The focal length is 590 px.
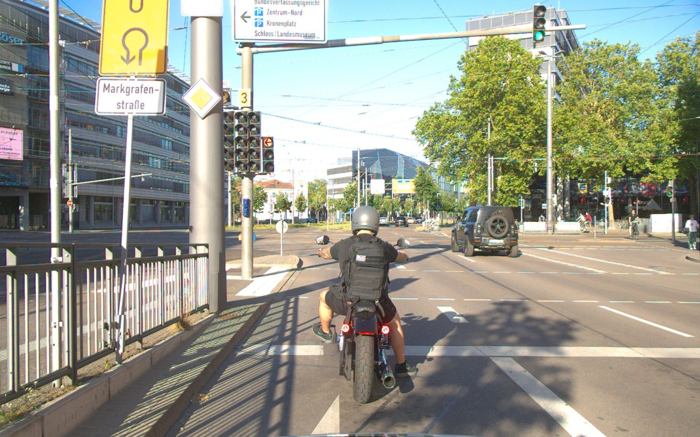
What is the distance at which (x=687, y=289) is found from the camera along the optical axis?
518 inches

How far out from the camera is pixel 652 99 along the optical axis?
209ft

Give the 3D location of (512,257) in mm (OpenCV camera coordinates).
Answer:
(6002, 1547, 22581)

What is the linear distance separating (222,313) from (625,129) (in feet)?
217

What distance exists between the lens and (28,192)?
223ft

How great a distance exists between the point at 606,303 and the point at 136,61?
29.7ft

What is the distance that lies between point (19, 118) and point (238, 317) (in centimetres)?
7021

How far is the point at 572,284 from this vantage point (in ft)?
45.3

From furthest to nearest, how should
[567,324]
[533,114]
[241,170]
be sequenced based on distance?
[533,114]
[241,170]
[567,324]

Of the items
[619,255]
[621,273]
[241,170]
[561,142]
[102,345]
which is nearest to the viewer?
[102,345]

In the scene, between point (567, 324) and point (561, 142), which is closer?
point (567, 324)

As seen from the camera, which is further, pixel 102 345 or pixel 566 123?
pixel 566 123

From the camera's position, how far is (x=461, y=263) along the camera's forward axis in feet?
64.6

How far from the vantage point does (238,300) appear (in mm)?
10149

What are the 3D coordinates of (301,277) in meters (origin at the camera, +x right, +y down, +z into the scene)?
(-1.33, 1.47, 14.47)

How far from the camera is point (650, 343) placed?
7.34 metres

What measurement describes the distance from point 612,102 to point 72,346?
2549 inches

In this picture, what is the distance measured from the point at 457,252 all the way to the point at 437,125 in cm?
4175

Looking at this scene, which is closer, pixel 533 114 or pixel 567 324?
pixel 567 324

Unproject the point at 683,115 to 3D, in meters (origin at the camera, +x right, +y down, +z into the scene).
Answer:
(25.71, -7.39, 46.13)

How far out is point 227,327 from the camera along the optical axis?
7.44 meters

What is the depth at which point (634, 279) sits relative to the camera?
1528cm

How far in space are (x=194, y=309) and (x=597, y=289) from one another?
9139 millimetres
